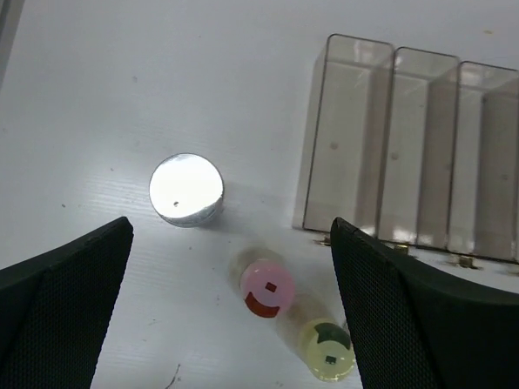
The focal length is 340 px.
how far left or right do the fingers have to go to be in line with the yellow-capped bottle seen at (x=307, y=327)
(in cm) A rough figure will do. 7 cm to the right
What is the projected distance from the fingertips to the yellow-capped bottle seen at (x=307, y=327) along the approach direction in cm? A rough figure will do. 2 cm
